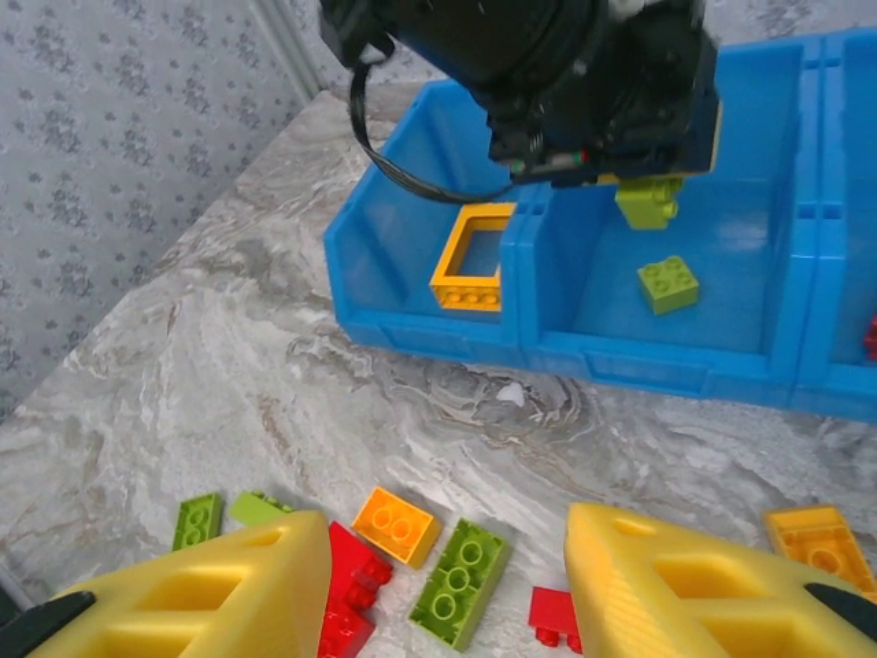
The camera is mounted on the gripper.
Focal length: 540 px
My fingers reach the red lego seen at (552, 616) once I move 0.056 m to the right, 0.173 m down and 0.111 m forward.
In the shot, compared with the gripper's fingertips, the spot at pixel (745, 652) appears lower.
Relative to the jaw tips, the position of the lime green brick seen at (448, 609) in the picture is lower.
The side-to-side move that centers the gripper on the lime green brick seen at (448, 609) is 0.004 m to the right.
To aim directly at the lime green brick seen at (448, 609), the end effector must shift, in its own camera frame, down.
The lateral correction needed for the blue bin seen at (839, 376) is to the right.
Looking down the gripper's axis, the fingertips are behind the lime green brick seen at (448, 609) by 0.138 m.
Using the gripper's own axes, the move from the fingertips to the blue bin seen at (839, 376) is 0.200 m to the right, 0.063 m down and 0.161 m forward.
